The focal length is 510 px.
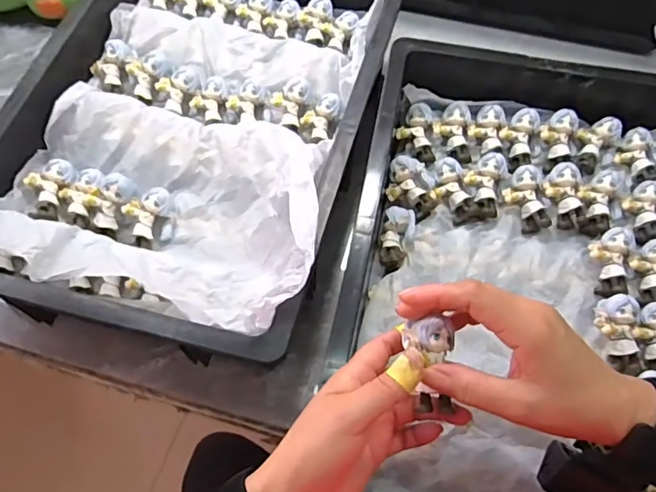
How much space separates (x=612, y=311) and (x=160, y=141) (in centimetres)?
42.4

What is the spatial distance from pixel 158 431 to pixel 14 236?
2.477 feet

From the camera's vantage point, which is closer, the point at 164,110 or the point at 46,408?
the point at 164,110

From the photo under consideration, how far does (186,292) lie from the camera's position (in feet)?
1.38

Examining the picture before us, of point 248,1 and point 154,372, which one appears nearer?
point 154,372

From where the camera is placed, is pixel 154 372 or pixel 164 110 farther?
pixel 164 110

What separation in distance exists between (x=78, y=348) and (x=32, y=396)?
1.37 m

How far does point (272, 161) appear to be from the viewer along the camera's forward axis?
487 millimetres

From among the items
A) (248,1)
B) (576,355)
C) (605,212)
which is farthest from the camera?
(248,1)

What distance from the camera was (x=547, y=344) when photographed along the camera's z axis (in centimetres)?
27.8

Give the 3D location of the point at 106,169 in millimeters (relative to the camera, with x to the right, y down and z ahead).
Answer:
(-208, -69, 497)

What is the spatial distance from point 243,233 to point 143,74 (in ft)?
0.68

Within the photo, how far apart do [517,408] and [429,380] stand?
0.169ft

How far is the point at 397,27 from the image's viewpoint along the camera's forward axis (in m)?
0.68

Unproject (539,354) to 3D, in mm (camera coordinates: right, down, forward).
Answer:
(117, 61, 278)

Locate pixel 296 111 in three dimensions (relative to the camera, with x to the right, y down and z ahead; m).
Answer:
(-0.031, -0.128, 0.527)

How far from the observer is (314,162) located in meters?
0.44

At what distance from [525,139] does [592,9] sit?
8.01 inches

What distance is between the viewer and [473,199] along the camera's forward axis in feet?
1.61

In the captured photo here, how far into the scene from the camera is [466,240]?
1.567 ft

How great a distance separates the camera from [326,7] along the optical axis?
0.59 metres

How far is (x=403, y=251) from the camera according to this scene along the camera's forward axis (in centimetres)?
47.2

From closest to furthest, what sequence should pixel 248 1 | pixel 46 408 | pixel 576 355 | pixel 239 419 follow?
pixel 576 355
pixel 239 419
pixel 248 1
pixel 46 408
